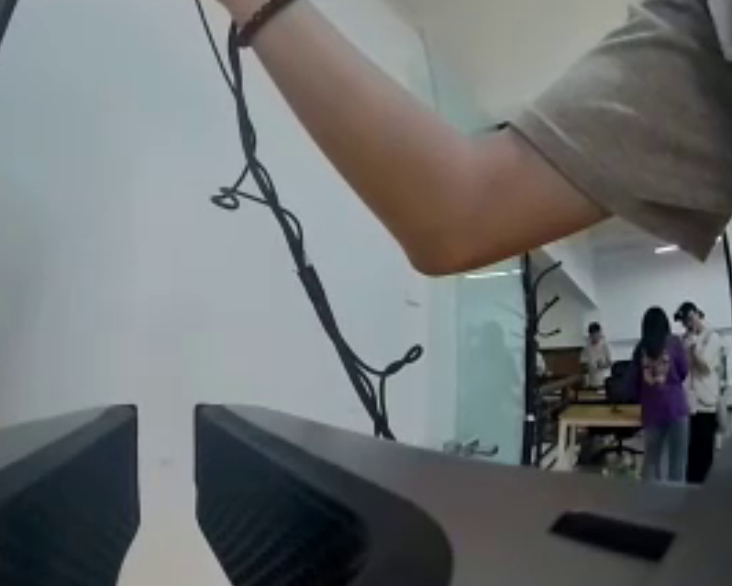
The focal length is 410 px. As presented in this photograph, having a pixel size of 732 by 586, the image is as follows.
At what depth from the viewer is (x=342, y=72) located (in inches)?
11.11

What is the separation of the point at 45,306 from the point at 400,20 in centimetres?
164.2

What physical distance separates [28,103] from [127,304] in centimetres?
33.1

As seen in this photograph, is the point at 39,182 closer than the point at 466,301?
Yes

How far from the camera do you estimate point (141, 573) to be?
53.2cm

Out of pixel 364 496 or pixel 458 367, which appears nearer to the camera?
pixel 364 496

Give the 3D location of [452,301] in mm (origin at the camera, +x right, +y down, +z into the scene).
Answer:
(287, 30, 1489)

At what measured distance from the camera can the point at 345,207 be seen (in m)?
1.007

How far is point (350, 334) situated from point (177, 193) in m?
0.525

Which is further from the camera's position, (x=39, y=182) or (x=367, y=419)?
(x=367, y=419)

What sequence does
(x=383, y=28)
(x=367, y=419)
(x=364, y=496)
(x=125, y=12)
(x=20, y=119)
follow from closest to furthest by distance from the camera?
(x=364, y=496), (x=20, y=119), (x=125, y=12), (x=367, y=419), (x=383, y=28)

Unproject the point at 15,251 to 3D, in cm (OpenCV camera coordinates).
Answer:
(-42.5, -3.4, 38.8)

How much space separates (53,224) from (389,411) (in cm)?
90.5

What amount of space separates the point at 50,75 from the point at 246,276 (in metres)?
0.475

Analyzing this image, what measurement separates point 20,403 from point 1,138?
357 mm

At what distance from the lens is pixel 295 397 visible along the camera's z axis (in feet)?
2.682

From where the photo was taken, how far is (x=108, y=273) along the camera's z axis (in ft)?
1.644

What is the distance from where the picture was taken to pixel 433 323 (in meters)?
1.357

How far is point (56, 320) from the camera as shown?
17.18 inches

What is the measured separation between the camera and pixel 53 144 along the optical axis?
427mm

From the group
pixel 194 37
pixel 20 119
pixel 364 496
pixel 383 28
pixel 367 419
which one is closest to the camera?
pixel 364 496

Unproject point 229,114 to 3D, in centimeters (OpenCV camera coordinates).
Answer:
(-24.1, -34.0, 71.4)

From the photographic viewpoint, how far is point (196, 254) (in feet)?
2.080
